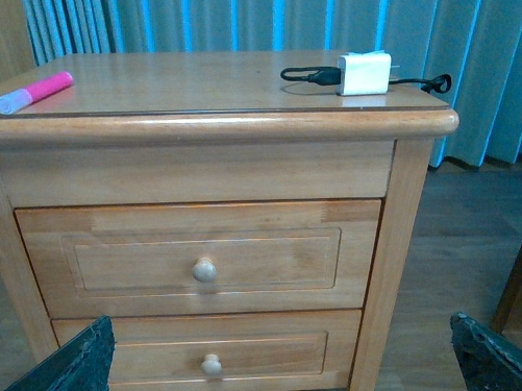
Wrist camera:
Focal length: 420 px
[request] how far in front of the tool tip is the small round pale knob located at (205, 270), along the approach
A. 41.1 cm B. 28.9 cm
[reply] B
[request] Can you tell me the distance from the gripper's fingers to the white charger located at (365, 72)?
A. 25.4 cm B. 37.6 cm C. 55.5 cm D. 17.2 cm
[reply] B
[request] Relative to my gripper, is the small round pale knob located at (205, 270) on the left or the right?
A. left B. right
[reply] A
